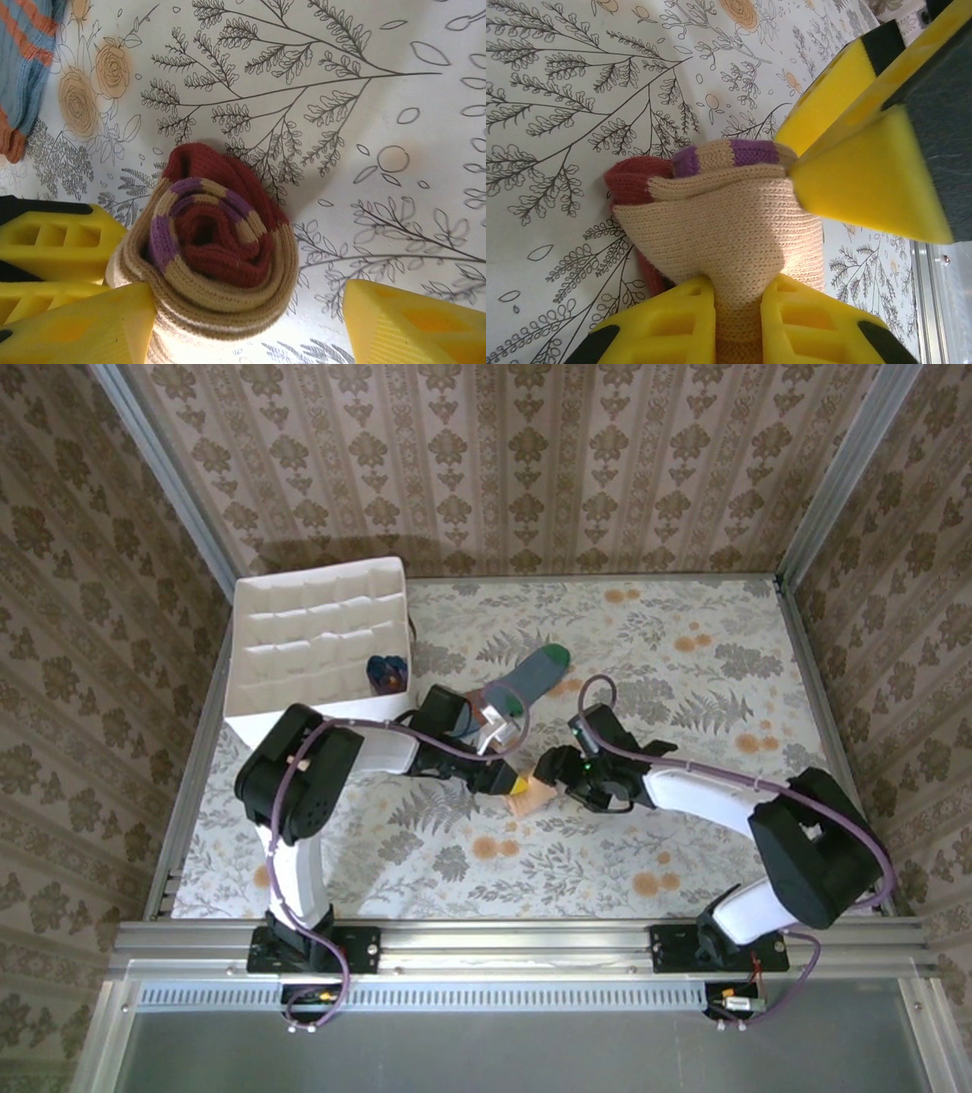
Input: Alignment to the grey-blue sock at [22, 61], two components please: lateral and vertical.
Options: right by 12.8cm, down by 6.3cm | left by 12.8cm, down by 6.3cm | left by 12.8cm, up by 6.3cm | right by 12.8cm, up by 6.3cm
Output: left by 12.8cm, up by 6.3cm
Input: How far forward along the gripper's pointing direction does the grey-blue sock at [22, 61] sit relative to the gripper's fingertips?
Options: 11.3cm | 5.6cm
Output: 11.3cm
